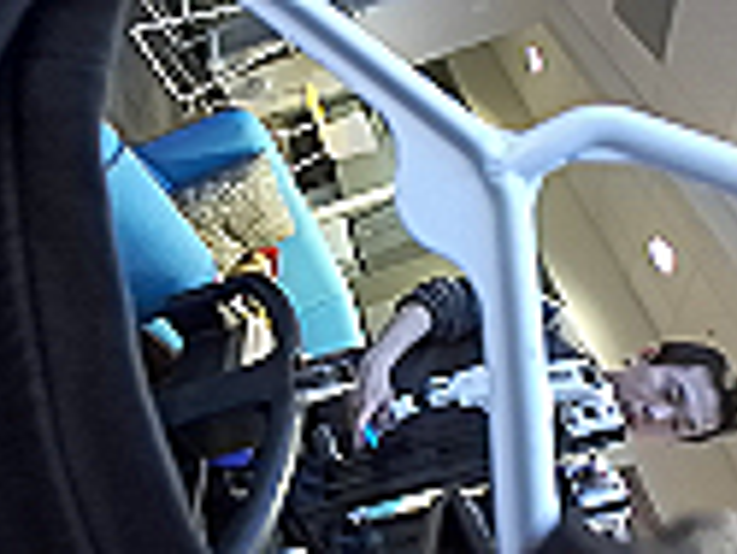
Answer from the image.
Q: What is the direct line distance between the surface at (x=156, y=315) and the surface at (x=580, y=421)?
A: 701 millimeters.
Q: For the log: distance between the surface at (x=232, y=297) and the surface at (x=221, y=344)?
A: 73 millimeters.
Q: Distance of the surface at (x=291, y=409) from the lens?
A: 581 millimeters.
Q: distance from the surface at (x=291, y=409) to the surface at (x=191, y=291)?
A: 349 millimeters.
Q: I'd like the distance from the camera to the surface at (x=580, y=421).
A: 826 millimeters.
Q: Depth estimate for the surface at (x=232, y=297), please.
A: 808 millimeters.
